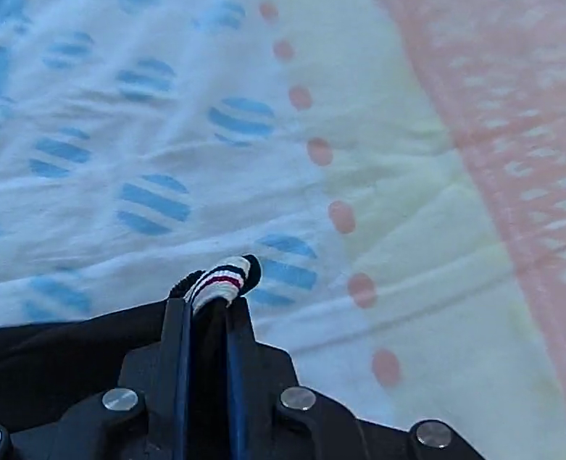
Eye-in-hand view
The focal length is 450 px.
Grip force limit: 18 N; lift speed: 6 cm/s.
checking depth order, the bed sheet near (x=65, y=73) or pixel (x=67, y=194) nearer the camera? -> Pixel (x=67, y=194)
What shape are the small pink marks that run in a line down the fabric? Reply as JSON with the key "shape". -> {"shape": "oval"}
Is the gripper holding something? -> Yes, there is some cloth between its jaws.
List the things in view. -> patterned fabric, black cloth with a striped edge, black gripper
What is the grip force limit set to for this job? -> 18 N
